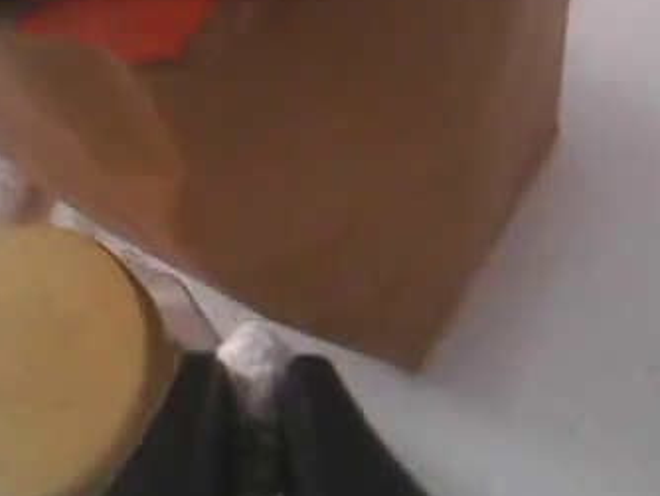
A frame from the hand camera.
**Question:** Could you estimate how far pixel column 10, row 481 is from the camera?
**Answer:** 28.4 cm.

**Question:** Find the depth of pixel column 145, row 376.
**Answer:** 29.7 cm.

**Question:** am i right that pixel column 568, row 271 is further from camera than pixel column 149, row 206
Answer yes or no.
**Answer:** Yes.

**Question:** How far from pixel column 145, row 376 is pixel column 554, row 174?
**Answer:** 26.8 cm.

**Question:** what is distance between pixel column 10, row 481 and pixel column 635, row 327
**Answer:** 29.1 cm.

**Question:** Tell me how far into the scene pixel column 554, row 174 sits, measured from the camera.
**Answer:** 49.3 cm.

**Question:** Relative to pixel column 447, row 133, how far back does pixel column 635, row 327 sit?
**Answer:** 15.0 cm.

